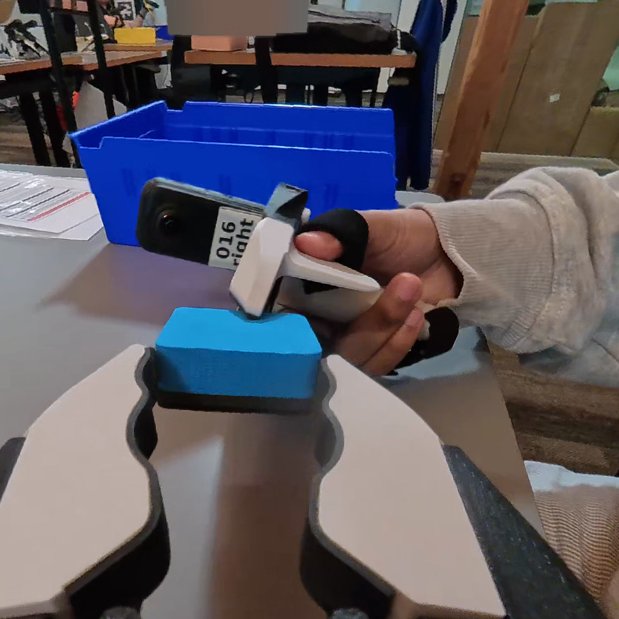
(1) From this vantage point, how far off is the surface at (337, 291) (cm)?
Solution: 24.2cm
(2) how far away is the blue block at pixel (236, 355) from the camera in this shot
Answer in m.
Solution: 0.125m
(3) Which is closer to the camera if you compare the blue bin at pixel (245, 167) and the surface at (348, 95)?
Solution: the blue bin at pixel (245, 167)
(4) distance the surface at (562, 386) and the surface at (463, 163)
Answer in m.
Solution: 1.546m
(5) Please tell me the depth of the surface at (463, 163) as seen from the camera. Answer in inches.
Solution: 107.4in
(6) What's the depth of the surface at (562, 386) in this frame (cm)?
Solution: 155.5cm
